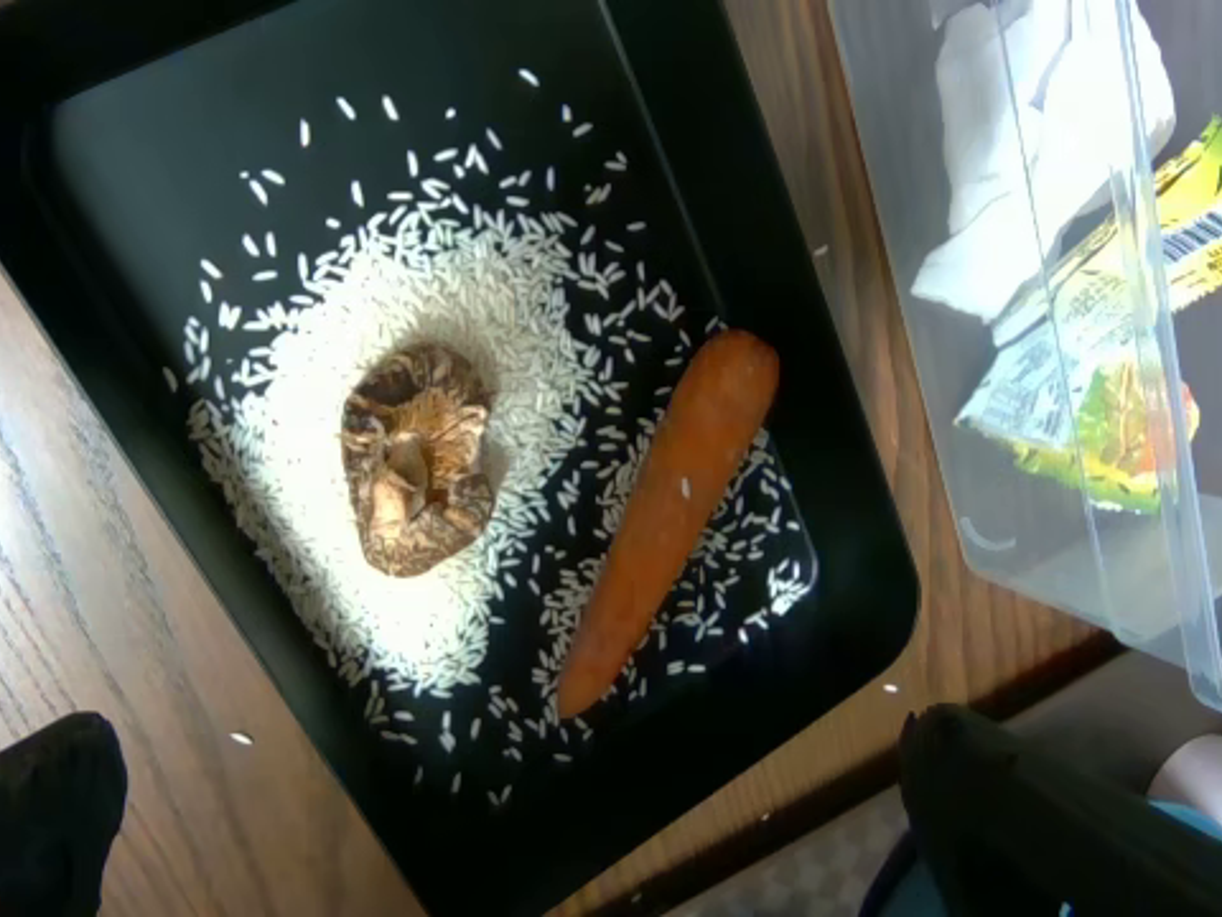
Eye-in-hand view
[request] How far is the carrot from where the picture was taken in cm?
[reply] 25.2
[request] So how long's the carrot in cm?
[reply] 13.6
[request] Let's figure out how wide the carrot is. Answer in cm.
[reply] 2.4
